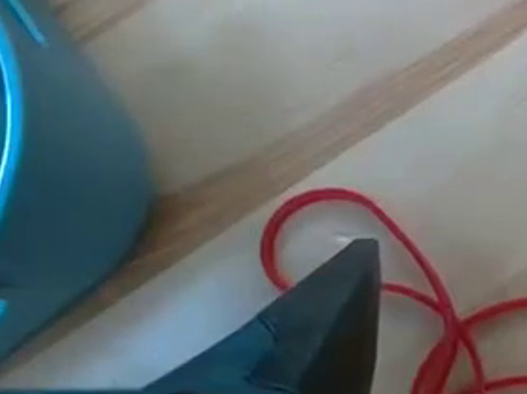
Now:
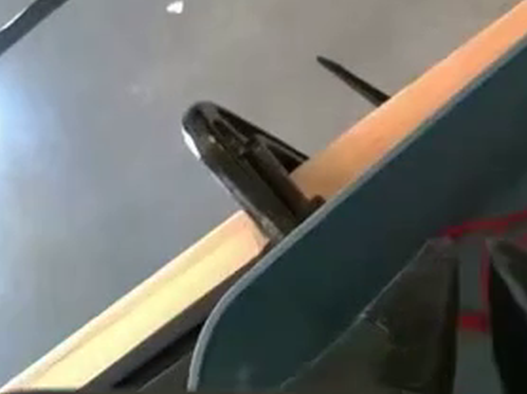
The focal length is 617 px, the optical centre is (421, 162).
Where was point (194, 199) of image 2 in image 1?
out of view
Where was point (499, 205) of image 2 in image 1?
out of view
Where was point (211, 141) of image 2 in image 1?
out of view
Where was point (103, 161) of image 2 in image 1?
out of view
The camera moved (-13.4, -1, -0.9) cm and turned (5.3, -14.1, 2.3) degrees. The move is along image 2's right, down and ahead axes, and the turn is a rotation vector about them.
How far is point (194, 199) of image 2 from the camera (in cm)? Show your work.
In image 1: out of view, so can't triangulate
Depth: about 126.6 cm
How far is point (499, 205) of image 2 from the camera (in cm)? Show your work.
In image 1: out of view, so can't triangulate
Depth: about 18.0 cm
